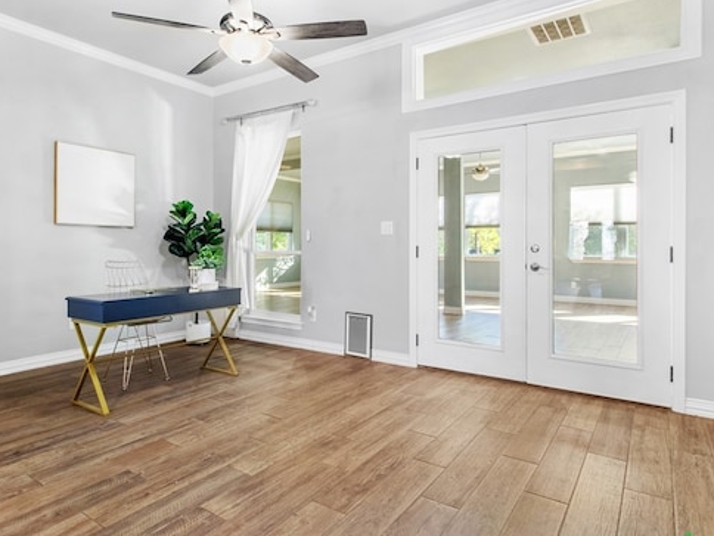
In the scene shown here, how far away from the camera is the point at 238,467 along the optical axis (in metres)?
2.19

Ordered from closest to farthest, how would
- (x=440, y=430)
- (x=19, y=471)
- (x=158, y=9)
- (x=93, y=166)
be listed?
(x=19, y=471)
(x=440, y=430)
(x=158, y=9)
(x=93, y=166)

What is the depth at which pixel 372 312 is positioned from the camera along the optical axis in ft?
14.1

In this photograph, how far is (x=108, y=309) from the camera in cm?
273

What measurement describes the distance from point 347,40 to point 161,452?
3.73 metres

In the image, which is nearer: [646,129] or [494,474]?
[494,474]

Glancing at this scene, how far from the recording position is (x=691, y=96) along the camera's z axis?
2.96 metres

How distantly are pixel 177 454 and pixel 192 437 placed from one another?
0.21 meters

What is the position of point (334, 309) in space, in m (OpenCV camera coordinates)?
(-0.24, 0.42, 4.54)

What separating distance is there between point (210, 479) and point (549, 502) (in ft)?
4.98

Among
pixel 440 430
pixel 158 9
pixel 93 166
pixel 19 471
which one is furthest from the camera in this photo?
pixel 93 166

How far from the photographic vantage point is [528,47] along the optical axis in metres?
3.66

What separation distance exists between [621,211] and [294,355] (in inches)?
121

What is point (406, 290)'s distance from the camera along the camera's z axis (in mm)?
4082

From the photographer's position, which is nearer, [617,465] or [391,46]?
[617,465]

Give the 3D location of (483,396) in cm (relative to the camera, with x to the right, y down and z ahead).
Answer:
(91, 93, 330)

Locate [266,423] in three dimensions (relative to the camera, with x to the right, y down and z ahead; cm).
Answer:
(-57, 96, 275)

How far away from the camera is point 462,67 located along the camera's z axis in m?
3.91

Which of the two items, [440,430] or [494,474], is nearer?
[494,474]

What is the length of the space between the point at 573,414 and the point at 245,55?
315 cm

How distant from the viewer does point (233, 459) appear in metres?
2.27

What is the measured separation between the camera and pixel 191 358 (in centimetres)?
434

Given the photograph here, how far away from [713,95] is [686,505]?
8.02ft
